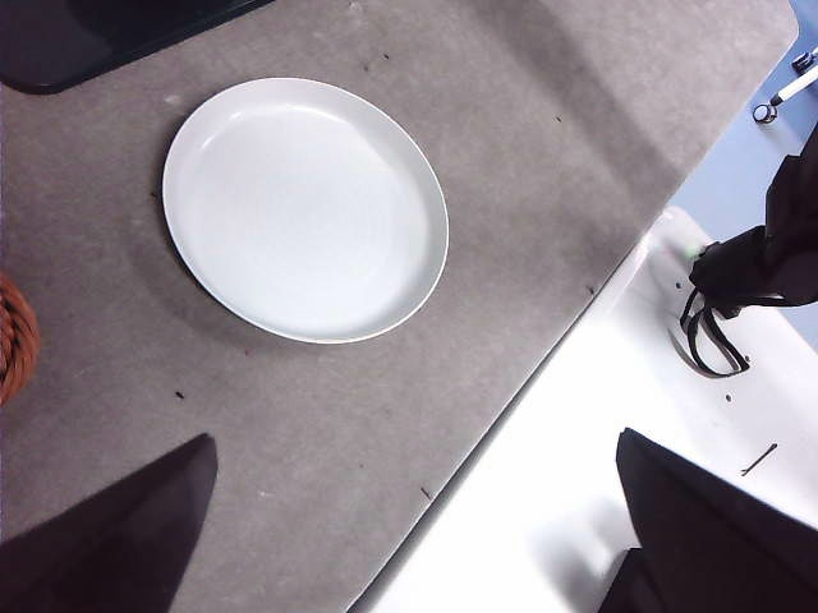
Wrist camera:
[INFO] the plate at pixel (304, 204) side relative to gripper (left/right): left
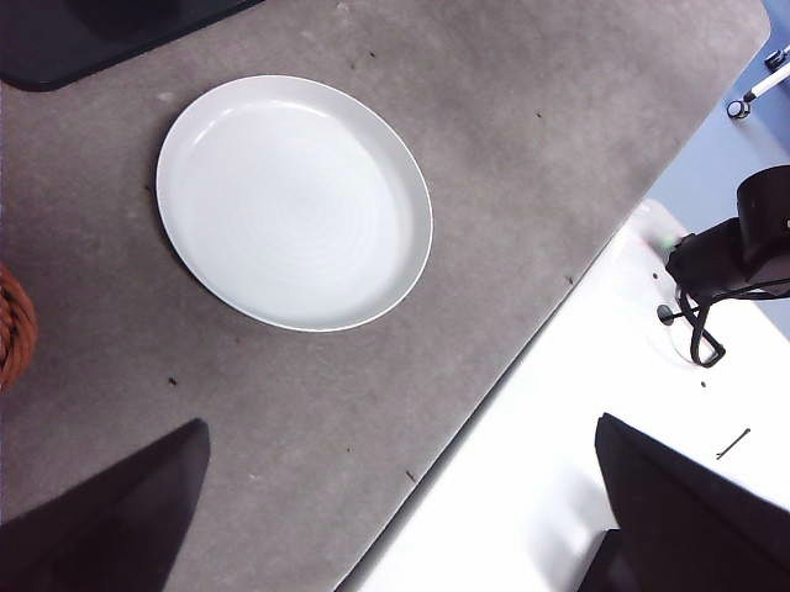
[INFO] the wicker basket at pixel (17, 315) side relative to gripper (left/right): left
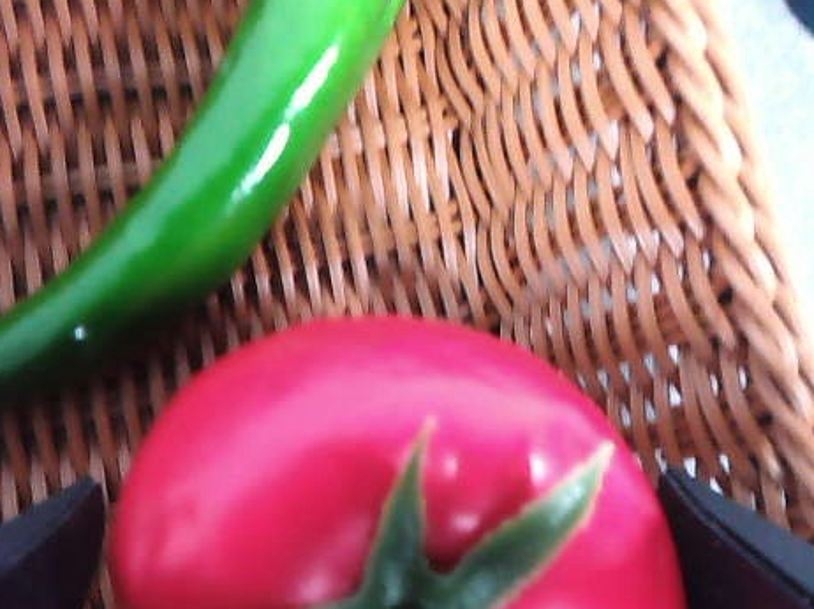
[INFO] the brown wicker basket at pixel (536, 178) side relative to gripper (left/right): right
